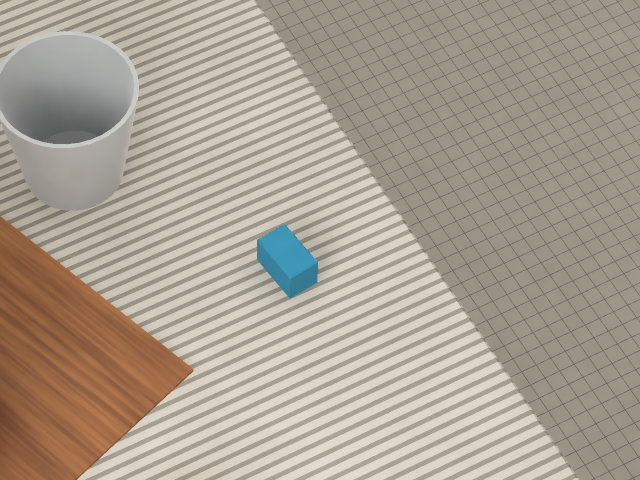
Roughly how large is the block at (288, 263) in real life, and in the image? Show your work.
True size ≈ 4.2 cm
Opposite edges: (265, 235), (308, 286)
Apparent size = √((308 − 265)² + (286 − 235)²) = 67 px
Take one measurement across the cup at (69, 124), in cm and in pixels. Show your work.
True size ≈ 11.5 cm
Opposite edges: (69, 31), (69, 210)
Apparent size = 210 − 31 = 179 px
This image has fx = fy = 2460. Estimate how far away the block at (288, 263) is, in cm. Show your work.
Distance = focal length × true size / apparent size = 2460 × 4.2 / 67 = 154.2 cm
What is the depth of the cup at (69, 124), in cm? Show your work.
Distance = focal length × true size / apparent size = 2460 × 11.5 / 179 = 158.0 cm
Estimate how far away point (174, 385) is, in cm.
150.6
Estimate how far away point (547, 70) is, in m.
2.762
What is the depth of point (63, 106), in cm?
159.3
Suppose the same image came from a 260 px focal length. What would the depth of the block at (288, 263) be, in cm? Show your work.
Distance = focal length × true size / apparent size = 260 × 4.2 / 67 = 16.3 cm
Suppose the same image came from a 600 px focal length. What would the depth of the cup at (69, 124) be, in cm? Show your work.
Distance = focal length × true size / apparent size = 600 × 11.5 / 179 = 38.5 cm
